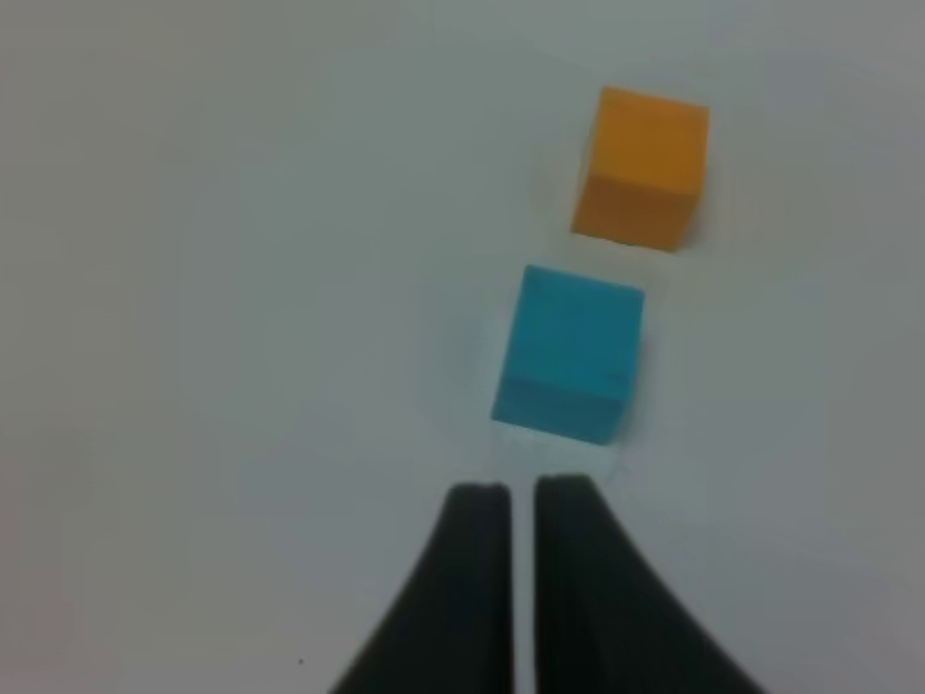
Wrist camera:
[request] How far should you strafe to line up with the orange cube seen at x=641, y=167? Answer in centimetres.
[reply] right 5.7cm
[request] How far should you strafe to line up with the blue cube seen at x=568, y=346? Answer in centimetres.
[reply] right 2.8cm
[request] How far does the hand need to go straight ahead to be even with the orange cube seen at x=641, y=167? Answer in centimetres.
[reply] approximately 26.9cm
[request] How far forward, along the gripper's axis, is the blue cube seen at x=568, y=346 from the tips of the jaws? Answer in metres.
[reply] approximately 0.212m
